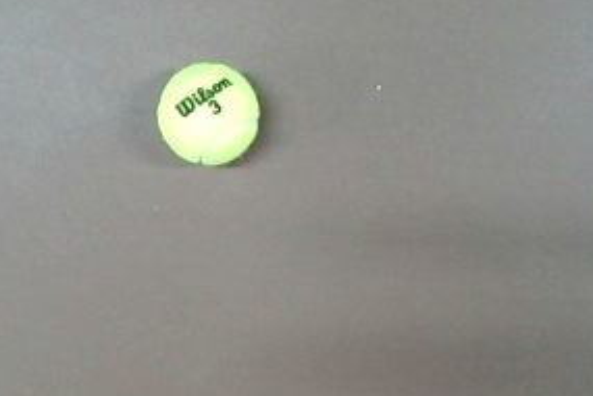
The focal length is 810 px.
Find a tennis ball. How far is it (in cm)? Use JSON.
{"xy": [211, 107], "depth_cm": 52.4}
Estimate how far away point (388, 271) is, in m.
0.605
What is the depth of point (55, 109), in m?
0.584
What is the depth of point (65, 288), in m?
0.609
